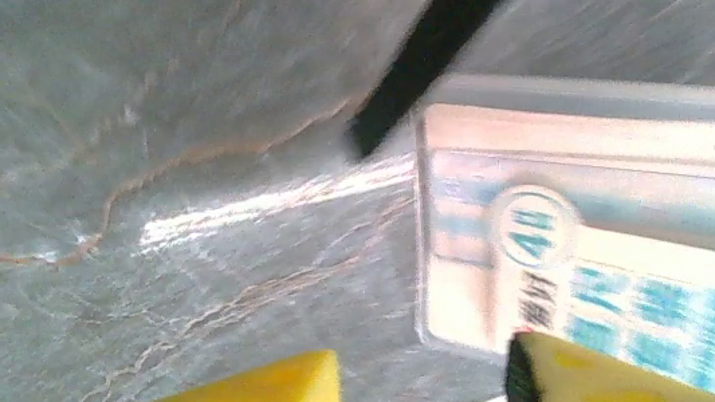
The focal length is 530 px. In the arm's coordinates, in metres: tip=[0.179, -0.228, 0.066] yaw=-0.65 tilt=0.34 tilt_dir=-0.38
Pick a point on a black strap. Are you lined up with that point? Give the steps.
Black strap: at (458, 6)
Going straight down, the gripper lands at: (356, 223)
Error right in the image ≈ 0.030 m
Error up in the image ≈ 0.057 m
Image right, in the arm's axes = (cos(yaw), sin(yaw)) = (cos(-0.65), sin(-0.65)) = (0.796, -0.605)
Image up, in the arm's axes = (-sin(yaw), cos(yaw)) = (0.605, 0.796)
Move = error right × image right + error up × image up = 0.030 × (0.796, -0.605) + 0.057 × (0.605, 0.796) = (0.058, 0.027) m
Goal = tip + move = (0.179, -0.228) + (0.058, 0.027) = (0.237, -0.201) m
Length of the move = √(0.058² + 0.027²) = 0.064 m
Lined up (within 0.02 m)? 0.064 ≥ 0.02, so no
